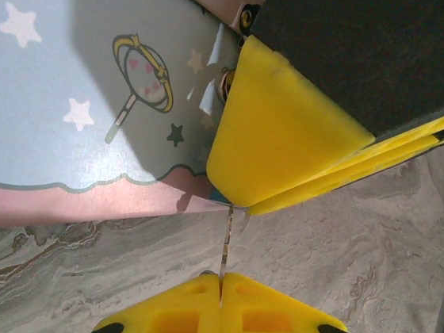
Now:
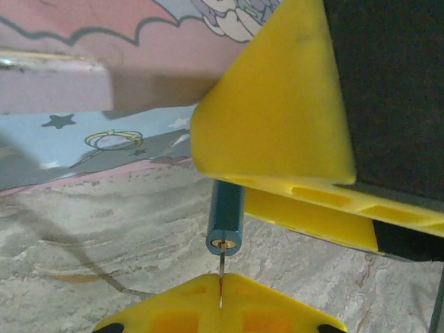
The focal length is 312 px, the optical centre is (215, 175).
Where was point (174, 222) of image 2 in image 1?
hidden
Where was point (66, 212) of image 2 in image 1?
hidden
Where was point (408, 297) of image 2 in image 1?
[404, 318]
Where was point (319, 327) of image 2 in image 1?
on the gripper
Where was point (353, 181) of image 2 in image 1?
moved
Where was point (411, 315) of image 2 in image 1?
out of view
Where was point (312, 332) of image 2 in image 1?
on the gripper
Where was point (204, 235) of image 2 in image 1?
hidden
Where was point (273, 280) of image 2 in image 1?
out of view
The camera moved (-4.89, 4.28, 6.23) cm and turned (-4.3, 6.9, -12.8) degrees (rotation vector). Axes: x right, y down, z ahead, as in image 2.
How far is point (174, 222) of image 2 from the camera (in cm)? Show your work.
In image 1: hidden, so can't triangulate
Depth ~ 13.4 cm
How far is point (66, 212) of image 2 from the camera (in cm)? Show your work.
In image 1: hidden, so can't triangulate
Depth ~ 10.8 cm
